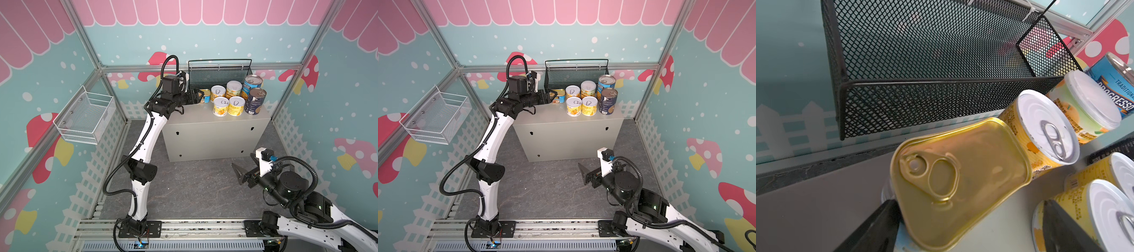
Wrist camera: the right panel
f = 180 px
The sideways and vertical offset from the gripper's axis to the SPAM tin at pixel (959,176) is 0.5 cm to the left and 0.7 cm up.
The image puts the SPAM tin at pixel (959,176) at a depth of 10.6 cm.
